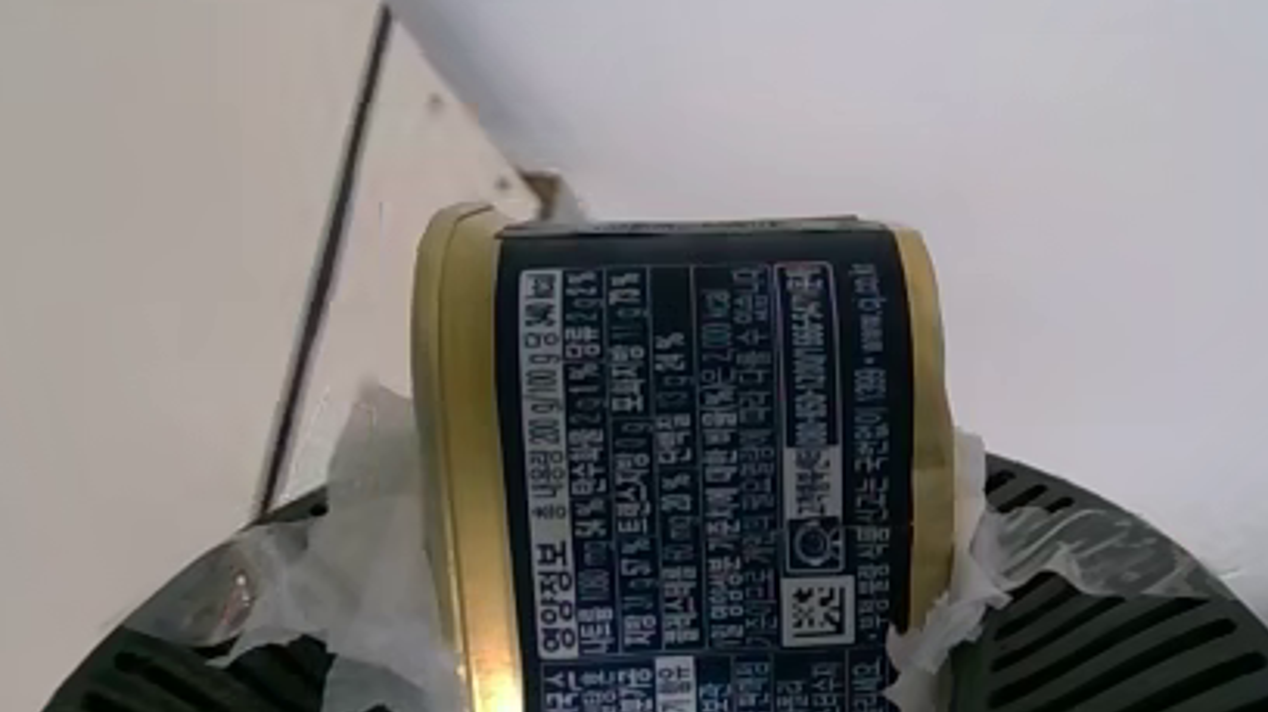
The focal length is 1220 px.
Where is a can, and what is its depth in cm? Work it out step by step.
Pixel: (685, 427)
Opposite edges: (459, 649), (926, 607)
Size in the image = √((926 − 459)² + (649 − 607)²) = 469 px
Real size ≈ 4.1 cm
Depth = focal length × real size / size in the image = 1220 × 4.1 / 469 = 10.7 cm
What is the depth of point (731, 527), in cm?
10.6
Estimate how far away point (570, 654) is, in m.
0.107
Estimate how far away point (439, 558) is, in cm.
10.5
